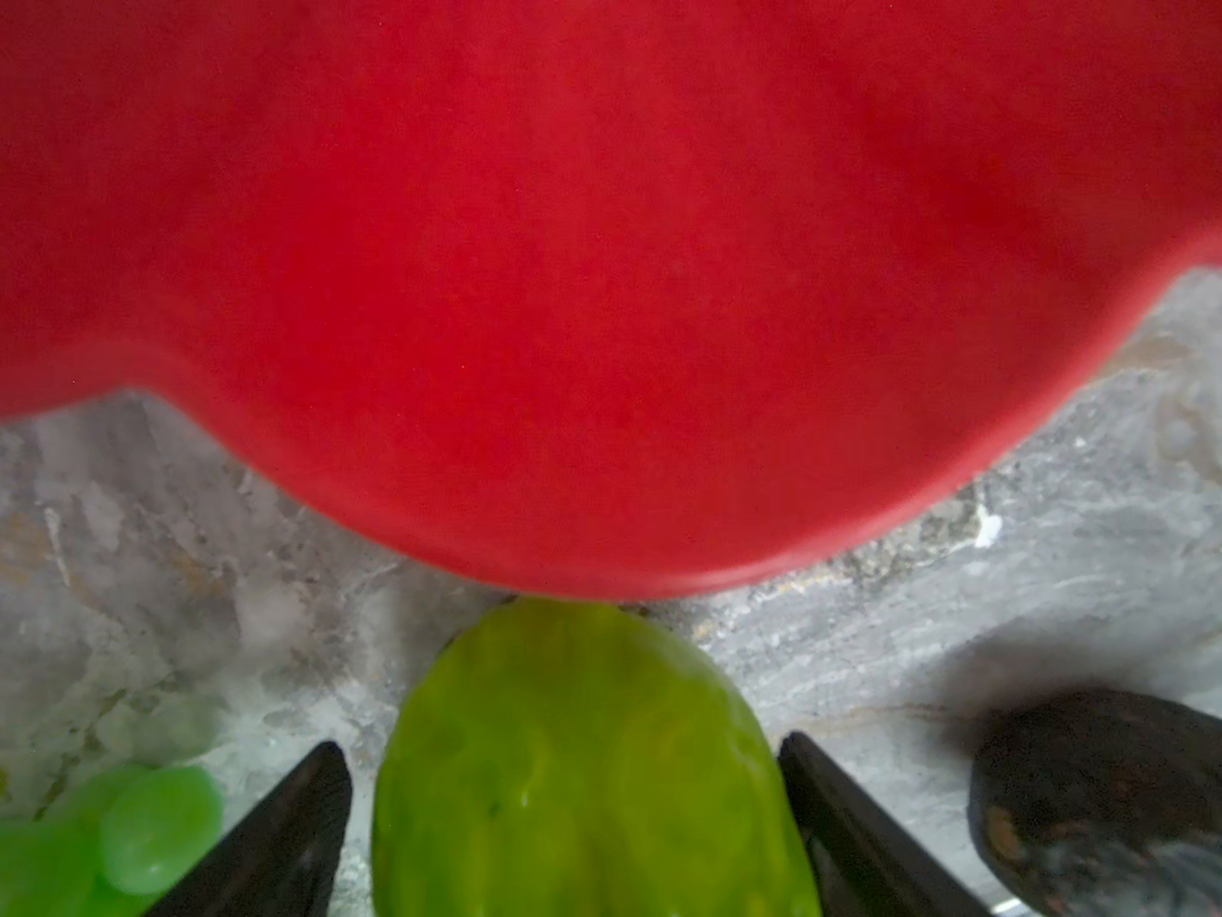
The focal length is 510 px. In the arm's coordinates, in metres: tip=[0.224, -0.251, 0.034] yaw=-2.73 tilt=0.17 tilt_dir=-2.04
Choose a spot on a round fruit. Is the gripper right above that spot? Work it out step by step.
Round fruit: pixel (580, 793)
Going straight down, the gripper lands at: (541, 672)
Offset right in the image: about 0.000 m
Offset up in the image: about 0.020 m (measured in the arm's xy plane; from this camera angle, the point appears below the landing spot)
Image right, in the arm's axes = (cos(yaw), sin(yaw)) = (cos(-2.73), sin(-2.73)) = (-0.916, -0.400)
Image up, in the arm's axes = (-sin(yaw), cos(yaw)) = (0.400, -0.916)
Move = offset right * image right + offset up * image up = 0.000 * (-0.916, -0.400) + 0.020 * (0.400, -0.916) = (0.008, -0.018) m
Target = tip + move = (0.224, -0.251) + (0.008, -0.018) = (0.232, -0.269) m
Length of the move = sqrt(0.008^2 + (-0.018)^2) = 0.01970 m
Lined up (within 0.02 m)? 0.01970 < 0.02, so yes
